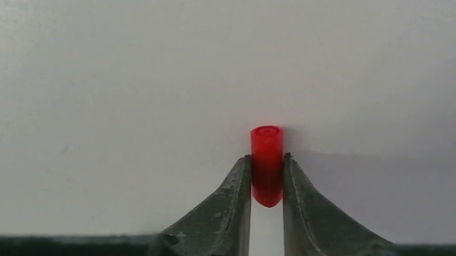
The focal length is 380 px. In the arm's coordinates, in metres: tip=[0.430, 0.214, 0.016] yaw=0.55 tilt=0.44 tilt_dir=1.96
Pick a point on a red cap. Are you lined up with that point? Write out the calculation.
Red cap: at (267, 134)
Going straight down, the gripper lands at: (267, 158)
Offset right in the image ≈ -0.001 m
Offset up in the image ≈ 0.014 m
Image right, in the arm's axes = (cos(yaw), sin(yaw)) = (cos(0.55), sin(0.55)) = (0.853, 0.523)
Image up, in the arm's axes = (-sin(yaw), cos(yaw)) = (-0.523, 0.853)
Move = offset right · image right + offset up · image up = -0.001 · (0.853, 0.523) + 0.014 · (-0.523, 0.853) = (-0.008, 0.011) m
New position = tip + move = (0.430, 0.214) + (-0.008, 0.011) = (0.422, 0.225) m
Distance to move = √((-0.008)² + 0.011²) = 0.014 m
Lined up (within 0.02 m)? 0.014 < 0.02, so yes
